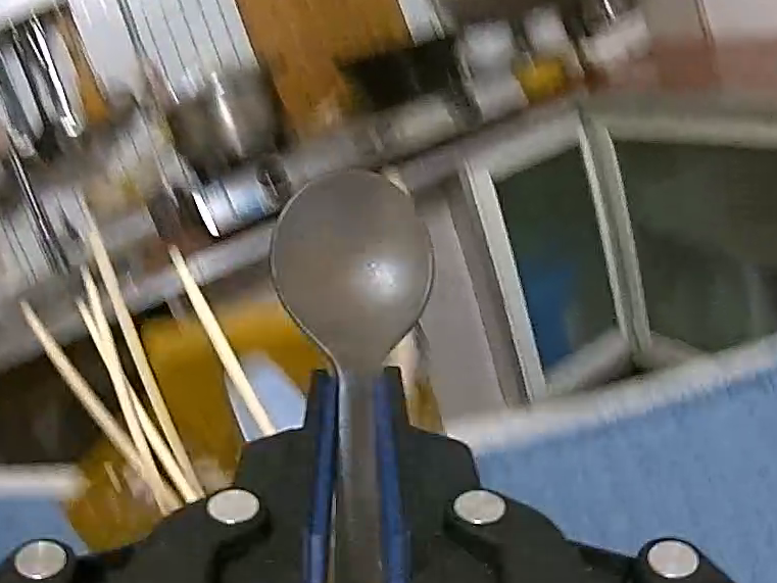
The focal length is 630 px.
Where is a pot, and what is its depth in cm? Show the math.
Location: (227, 124)
Edges: (175, 142), (277, 99)
Apparent size = sqrt((277 - 175)^2 + (142 - 99)^2) = 111 px
Physical size: about 22.5 cm
Depth = focal length * physical size / apparent size = 630 * 22.5 / 111 = 127.7 cm
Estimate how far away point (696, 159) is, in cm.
102.9
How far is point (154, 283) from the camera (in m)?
1.012
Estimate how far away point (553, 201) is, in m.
1.272
